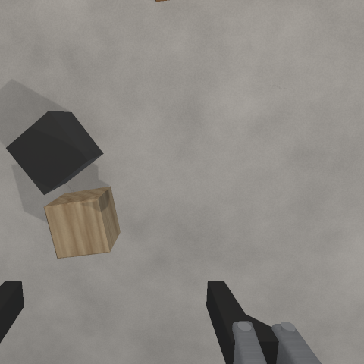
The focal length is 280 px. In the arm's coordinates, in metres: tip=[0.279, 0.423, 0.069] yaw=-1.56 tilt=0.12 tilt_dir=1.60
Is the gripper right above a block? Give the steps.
Block: pixel (83, 222)
Spot straight below the gripper: (138, 231)
Offset right in the picture ≈ -0.029 m
Offset up in the picture ≈ 0.018 m
Picture right, in the arm's axes = (cos(yaw), sin(yaw)) = (cos(-1.56), sin(-1.56)) = (0.011, -1.000)
Picture up, in the arm's axes = (-sin(yaw), cos(yaw)) = (1.000, 0.011)
Move = offset right · picture right + offset up · picture up = -0.029 · (0.011, -1.000) + 0.018 · (1.000, 0.011) = (0.018, 0.029) m
New position = tip + move = (0.279, 0.423) + (0.018, 0.029) = (0.297, 0.452) m
Distance to move = √(0.018² + 0.029²) = 0.034 m
Lined up (within 0.02 m)? 0.034 ≥ 0.02, so no
